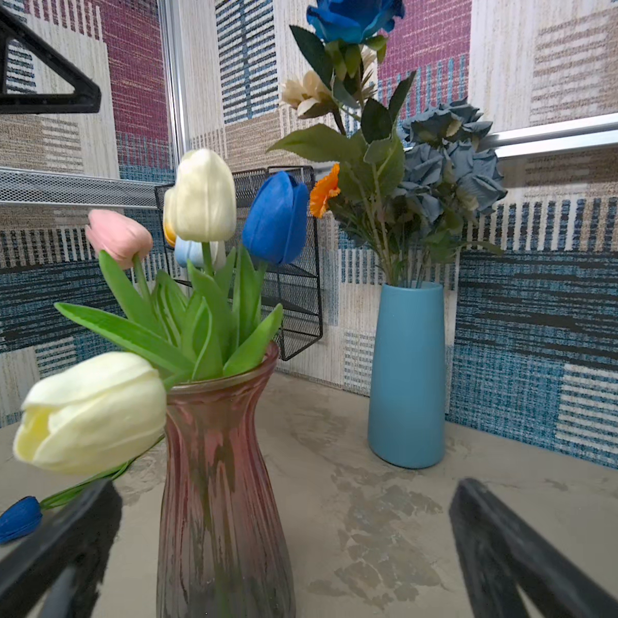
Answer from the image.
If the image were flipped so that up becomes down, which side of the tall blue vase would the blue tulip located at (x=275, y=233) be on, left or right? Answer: Left
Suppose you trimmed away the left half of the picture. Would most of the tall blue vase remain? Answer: Yes
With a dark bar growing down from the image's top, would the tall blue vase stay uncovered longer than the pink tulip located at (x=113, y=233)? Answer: Yes
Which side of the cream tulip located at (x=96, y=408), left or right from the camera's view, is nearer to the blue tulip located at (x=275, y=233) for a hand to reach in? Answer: Right
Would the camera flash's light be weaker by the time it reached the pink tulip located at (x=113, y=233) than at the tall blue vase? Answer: No
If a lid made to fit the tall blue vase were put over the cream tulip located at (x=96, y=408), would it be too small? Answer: No
